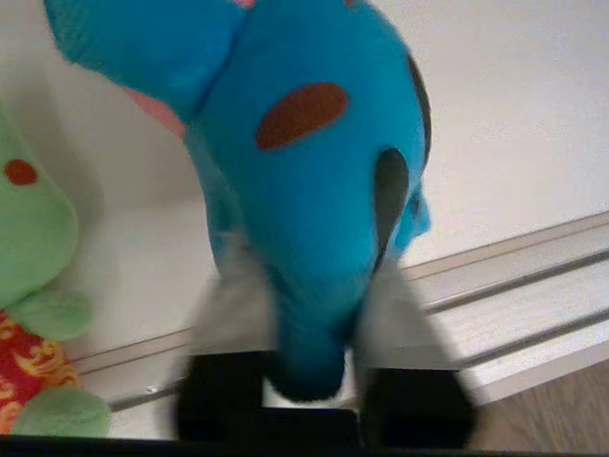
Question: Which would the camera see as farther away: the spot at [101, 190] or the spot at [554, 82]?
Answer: The spot at [554, 82].

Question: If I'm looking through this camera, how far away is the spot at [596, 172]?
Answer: Approx. 349 mm.

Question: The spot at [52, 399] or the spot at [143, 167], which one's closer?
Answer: The spot at [52, 399].

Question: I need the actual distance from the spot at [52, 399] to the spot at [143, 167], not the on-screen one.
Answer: Approx. 142 mm.

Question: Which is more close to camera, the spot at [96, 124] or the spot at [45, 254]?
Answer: The spot at [45, 254].

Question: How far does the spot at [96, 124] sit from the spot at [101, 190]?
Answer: Approx. 43 mm.

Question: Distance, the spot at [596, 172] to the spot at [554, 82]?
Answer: Approx. 80 mm.

